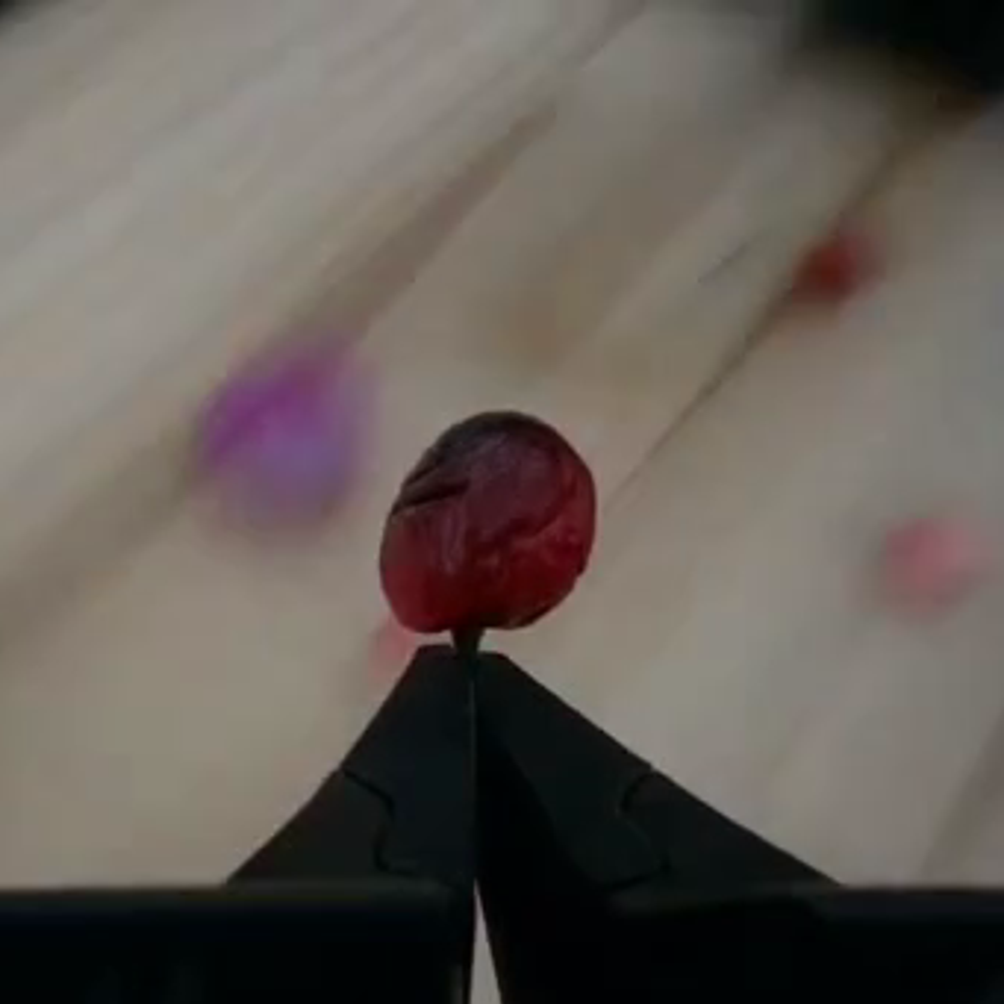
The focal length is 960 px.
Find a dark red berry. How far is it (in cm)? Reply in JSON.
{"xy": [487, 522], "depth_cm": 10.5}
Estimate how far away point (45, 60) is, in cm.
45.9
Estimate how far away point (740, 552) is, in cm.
32.2
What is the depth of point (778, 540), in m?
0.324
